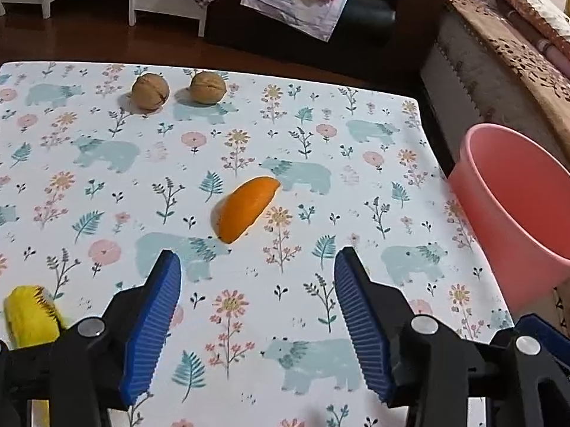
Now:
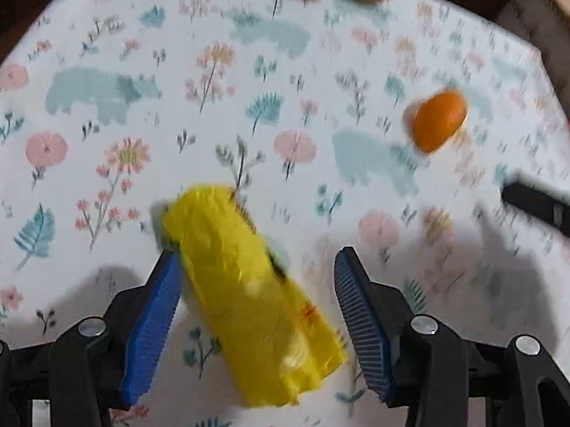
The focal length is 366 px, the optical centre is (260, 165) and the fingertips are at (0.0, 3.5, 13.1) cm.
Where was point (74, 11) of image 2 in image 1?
out of view
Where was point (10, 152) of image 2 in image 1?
out of view
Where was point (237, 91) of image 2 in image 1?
[69, 211]
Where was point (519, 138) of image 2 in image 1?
[364, 201]
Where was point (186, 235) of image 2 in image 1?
[13, 318]
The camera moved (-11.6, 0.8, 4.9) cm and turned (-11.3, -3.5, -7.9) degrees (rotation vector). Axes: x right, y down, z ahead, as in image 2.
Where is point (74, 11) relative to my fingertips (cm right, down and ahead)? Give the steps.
Same point in image 1: out of view, so can't triangulate
Estimated depth ~ 21.7 cm
Right of the camera ~ -13.1 cm
Down from the camera ~ -10.9 cm
Offset = (right, down, depth) - fingertips = (-13.1, -10.9, 21.7) - (0.0, 3.5, 13.1) = (-13.1, -14.4, 8.6) cm
Between the fingers? no
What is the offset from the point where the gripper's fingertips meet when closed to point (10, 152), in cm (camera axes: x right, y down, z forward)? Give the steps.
Same point in image 1: out of view, so can't triangulate
Estimated depth ~ 15.3 cm
Right of the camera ~ -12.6 cm
Down from the camera ~ -0.7 cm
Offset = (right, down, depth) - fingertips = (-12.6, -0.7, 15.3) - (0.0, 3.5, 13.1) = (-12.6, -4.2, 2.2) cm
Between the fingers? no
